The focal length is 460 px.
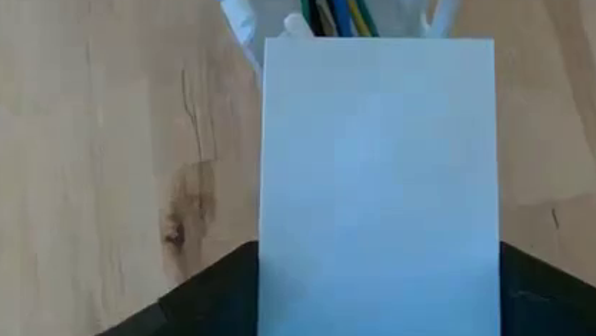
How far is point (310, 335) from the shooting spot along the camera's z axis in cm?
8.5

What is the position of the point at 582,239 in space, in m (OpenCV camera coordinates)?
(0.073, 0.018, 0.112)

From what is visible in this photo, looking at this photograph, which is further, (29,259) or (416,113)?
(29,259)

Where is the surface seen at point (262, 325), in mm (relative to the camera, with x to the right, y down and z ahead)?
(-7, 29, 86)

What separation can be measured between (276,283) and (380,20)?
0.08 meters

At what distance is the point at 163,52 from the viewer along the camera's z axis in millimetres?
146

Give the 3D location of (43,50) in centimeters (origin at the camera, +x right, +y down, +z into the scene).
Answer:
(-7.9, -3.7, 15.4)

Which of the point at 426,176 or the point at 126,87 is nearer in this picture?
the point at 426,176

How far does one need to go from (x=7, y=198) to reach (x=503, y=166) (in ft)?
0.46

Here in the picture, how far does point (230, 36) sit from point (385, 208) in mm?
82

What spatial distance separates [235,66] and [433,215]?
80mm

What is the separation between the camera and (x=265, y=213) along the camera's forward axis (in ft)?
0.29

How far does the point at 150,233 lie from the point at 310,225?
6.0cm

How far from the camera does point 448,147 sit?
0.291 ft

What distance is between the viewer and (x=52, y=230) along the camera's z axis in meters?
0.14

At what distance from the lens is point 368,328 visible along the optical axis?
84mm

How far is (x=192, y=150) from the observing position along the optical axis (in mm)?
135

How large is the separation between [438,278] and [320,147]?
0.110 ft

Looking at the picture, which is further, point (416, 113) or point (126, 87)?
point (126, 87)

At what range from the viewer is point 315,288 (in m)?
0.09

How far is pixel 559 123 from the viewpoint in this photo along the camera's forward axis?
0.12 metres
